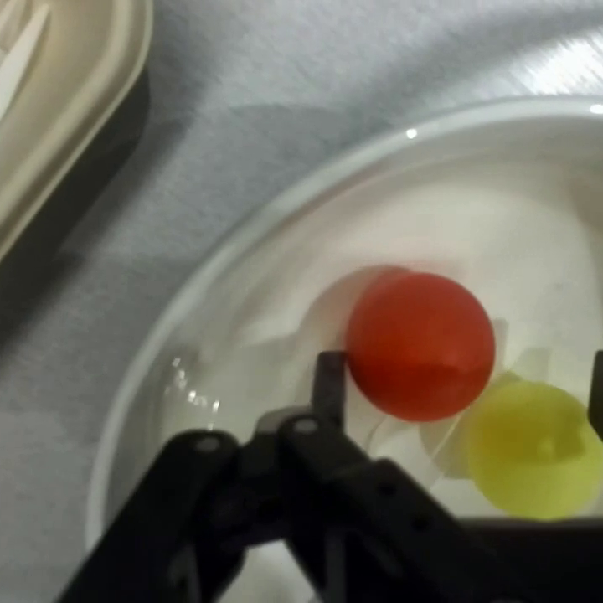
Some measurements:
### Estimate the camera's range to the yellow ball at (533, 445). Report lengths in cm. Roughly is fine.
17

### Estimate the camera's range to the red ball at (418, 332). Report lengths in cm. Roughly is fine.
15

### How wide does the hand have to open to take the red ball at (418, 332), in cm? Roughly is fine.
4

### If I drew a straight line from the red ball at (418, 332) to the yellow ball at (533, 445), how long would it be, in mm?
51

